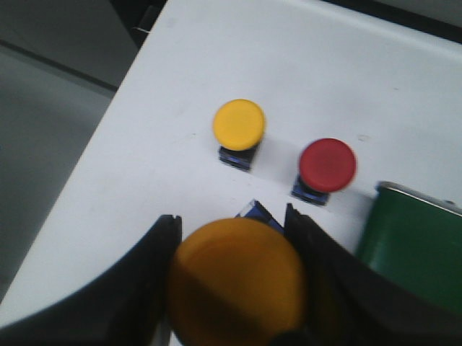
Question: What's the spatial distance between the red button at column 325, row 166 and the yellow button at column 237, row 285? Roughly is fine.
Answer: 157 millimeters.

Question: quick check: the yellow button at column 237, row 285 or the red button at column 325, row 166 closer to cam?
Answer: The yellow button.

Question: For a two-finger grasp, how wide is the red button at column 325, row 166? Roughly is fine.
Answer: 37 millimeters.

